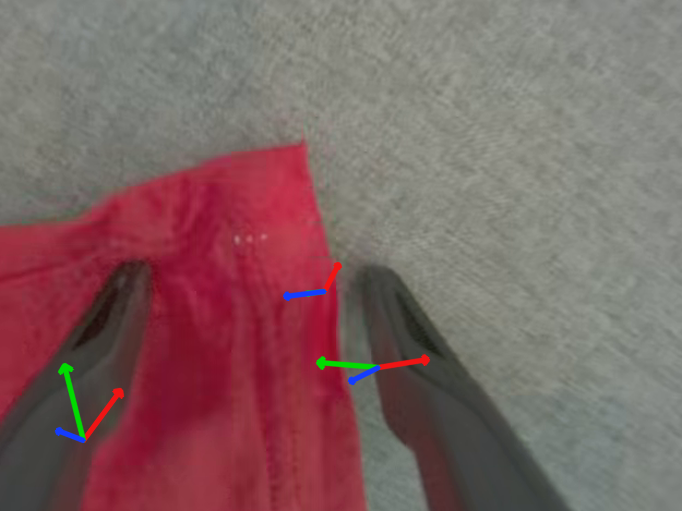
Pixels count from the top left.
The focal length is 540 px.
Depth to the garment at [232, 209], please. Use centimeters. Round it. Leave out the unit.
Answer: 9
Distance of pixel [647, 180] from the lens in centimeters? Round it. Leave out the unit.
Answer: 11
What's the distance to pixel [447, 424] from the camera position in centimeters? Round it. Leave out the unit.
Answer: 8
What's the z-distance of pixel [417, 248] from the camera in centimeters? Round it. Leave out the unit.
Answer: 10
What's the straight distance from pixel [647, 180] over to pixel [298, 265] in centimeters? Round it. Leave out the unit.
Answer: 7
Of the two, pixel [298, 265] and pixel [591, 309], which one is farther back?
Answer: pixel [591, 309]
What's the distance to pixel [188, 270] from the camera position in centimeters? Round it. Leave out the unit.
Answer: 9
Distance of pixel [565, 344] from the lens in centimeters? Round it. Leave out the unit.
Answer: 12
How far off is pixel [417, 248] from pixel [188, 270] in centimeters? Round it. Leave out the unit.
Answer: 4
